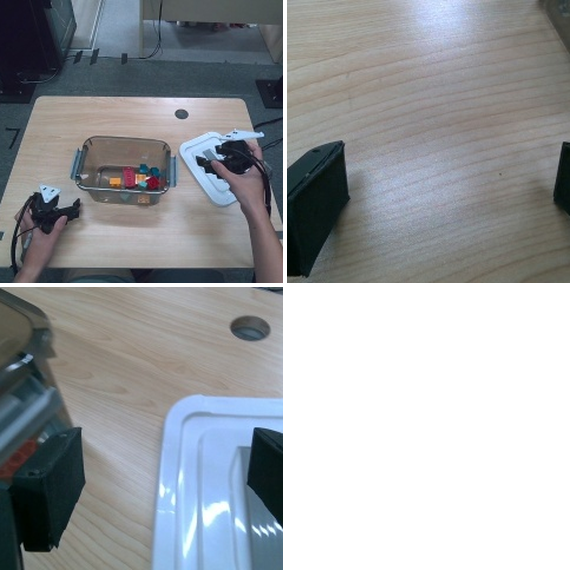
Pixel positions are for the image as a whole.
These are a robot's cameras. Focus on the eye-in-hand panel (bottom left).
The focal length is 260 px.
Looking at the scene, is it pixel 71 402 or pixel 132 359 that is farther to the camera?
pixel 132 359

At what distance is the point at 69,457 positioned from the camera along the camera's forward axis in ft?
0.27

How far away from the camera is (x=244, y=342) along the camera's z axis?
31.1cm

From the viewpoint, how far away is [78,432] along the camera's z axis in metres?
0.09

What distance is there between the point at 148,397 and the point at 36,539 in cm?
22.4

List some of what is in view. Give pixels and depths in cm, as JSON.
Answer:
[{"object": "white lid", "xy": [202, 499], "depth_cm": 21.3}]

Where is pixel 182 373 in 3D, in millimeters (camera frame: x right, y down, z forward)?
(47, -63, 294)

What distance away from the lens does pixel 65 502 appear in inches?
3.13

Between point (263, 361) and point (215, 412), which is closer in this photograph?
point (215, 412)

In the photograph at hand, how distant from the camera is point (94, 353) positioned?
1.063ft

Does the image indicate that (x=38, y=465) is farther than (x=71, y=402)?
No

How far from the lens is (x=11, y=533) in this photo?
54 mm

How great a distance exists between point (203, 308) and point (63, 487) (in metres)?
0.34

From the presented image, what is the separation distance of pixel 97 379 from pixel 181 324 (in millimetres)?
137

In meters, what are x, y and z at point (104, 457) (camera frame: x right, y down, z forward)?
(-0.036, 0.028, 0.250)

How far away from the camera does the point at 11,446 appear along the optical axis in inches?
5.42

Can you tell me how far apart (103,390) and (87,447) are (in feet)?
0.24

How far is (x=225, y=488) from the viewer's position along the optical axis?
0.22m
